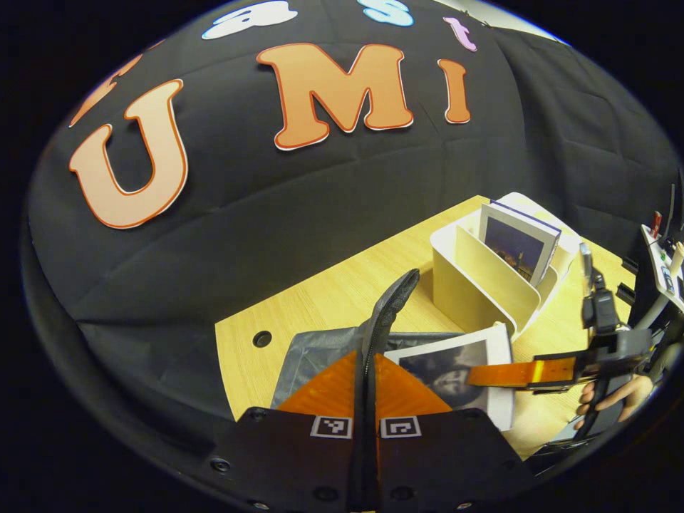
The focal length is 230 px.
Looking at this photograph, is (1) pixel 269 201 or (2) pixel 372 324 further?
(1) pixel 269 201

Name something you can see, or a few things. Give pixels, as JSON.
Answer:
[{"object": "white bookshelf", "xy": [475, 281]}]

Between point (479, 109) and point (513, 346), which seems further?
point (479, 109)

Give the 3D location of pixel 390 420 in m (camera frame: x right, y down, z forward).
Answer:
(0.016, 0.068, 0.062)

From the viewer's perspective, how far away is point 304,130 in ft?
1.338

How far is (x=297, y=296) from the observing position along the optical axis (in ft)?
2.066

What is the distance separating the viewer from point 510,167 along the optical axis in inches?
35.34

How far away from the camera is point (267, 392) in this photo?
389 millimetres

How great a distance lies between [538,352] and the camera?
0.290 metres

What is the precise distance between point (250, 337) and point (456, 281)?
0.518m

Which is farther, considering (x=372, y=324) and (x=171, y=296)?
(x=171, y=296)

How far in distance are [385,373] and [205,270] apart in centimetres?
52.2

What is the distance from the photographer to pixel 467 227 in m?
0.425

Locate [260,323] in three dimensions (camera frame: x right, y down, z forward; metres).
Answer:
(-0.227, 0.205, 0.574)

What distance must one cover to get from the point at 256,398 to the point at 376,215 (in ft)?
2.080

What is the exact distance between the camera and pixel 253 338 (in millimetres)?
530

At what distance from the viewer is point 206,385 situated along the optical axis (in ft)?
1.747

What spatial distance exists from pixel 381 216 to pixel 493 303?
0.457 meters
